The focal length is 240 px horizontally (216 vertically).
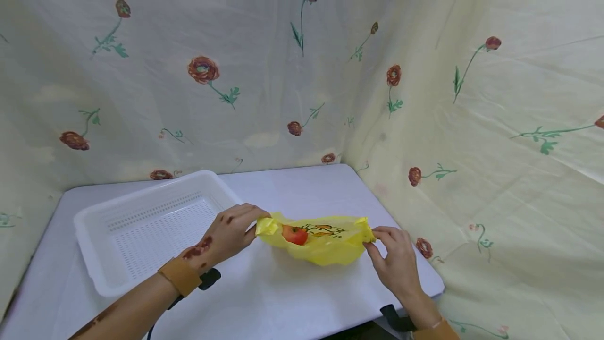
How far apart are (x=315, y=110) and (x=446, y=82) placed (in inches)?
14.12

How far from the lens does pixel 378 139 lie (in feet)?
2.844

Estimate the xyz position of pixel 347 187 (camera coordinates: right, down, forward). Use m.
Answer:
(0.224, 0.071, 0.945)

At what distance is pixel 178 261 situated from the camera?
1.174 ft

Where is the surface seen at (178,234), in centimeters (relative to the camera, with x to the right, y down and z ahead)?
(-31.2, 19.7, 67.5)

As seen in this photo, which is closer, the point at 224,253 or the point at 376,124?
the point at 224,253

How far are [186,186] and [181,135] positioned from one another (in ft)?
0.551

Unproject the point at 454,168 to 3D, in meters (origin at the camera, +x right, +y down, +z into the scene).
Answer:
(0.417, -0.007, 0.612)

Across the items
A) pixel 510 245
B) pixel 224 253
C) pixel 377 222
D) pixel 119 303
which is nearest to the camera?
pixel 119 303

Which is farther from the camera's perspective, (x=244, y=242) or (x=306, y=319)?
(x=306, y=319)

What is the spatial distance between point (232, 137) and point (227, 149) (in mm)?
57

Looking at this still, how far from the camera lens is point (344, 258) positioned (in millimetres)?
543

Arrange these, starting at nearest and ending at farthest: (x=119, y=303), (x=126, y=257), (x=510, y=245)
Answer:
(x=119, y=303) → (x=510, y=245) → (x=126, y=257)

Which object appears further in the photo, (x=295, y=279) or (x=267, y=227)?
(x=295, y=279)

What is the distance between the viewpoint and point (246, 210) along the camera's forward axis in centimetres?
40.6

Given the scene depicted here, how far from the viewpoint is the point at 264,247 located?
26.13 inches

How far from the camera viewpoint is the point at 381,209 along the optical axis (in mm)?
879

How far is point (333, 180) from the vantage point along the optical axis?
96.3cm

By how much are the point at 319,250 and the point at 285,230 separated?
14.6 centimetres

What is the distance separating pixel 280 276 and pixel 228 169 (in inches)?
17.61

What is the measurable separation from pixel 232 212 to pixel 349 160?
0.738 meters

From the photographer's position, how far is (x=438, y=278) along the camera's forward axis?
67.5cm

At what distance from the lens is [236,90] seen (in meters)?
0.657
